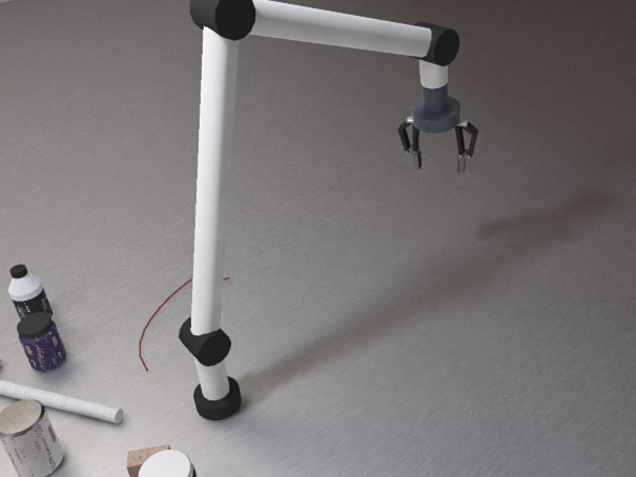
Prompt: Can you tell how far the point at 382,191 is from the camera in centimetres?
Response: 169.3 cm, roughly.

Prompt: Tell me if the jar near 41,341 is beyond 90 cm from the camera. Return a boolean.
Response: true

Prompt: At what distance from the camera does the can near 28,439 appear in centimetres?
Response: It's about 96.8 cm away.

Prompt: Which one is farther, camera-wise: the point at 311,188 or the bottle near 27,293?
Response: Looks like the point at 311,188.

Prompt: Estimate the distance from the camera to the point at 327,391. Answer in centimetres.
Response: 112.9 cm.

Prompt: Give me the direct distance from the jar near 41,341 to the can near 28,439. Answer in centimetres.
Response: Around 24.7 cm.

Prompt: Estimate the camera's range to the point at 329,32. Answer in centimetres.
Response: I'd estimate 90.4 cm.

